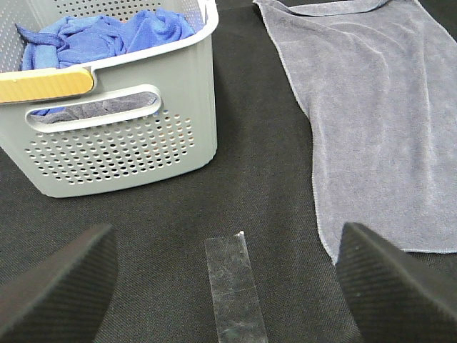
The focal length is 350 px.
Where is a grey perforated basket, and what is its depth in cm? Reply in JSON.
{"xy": [164, 139], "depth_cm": 38.9}
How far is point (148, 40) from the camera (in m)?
0.514
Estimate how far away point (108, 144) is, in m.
0.367
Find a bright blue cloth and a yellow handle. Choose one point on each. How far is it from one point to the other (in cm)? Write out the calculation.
Bright blue cloth: at (73, 41), depth ≈ 51.3 cm
Yellow handle: at (50, 82), depth ≈ 28.9 cm
Difference in the image plane ≈ 13.1 cm
Depth difference = 51.3 - 28.9 = 22.4 cm
Straight-line distance = √(difference in the image plane² + depth difference²) = √(13.1² + 22.4²) = 25.9 cm
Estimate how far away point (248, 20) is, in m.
0.674
